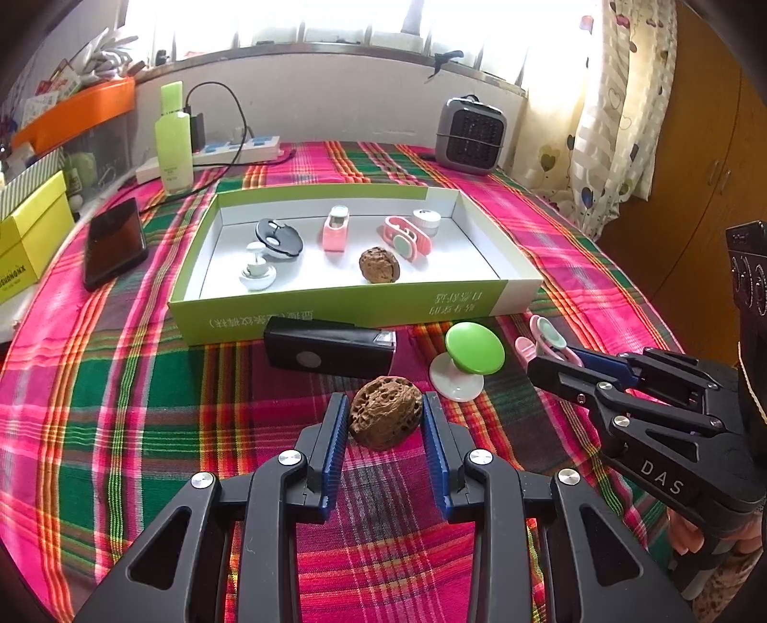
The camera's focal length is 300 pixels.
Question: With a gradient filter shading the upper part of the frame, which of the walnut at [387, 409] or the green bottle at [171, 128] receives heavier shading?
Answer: The green bottle.

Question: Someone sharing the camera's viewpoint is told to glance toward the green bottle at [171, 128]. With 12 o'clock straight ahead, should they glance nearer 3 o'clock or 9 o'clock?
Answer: 9 o'clock.

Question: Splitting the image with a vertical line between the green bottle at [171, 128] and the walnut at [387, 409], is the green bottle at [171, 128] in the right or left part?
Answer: Left.

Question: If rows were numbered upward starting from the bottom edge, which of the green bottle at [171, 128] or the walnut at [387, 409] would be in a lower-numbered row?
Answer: The walnut.

